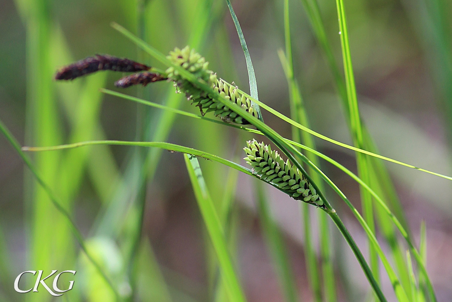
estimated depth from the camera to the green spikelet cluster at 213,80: 4 in
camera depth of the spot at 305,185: 4 in
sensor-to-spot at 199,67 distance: 4 in
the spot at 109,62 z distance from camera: 4 in
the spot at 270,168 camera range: 4 in
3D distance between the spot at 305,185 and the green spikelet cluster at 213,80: 1 in
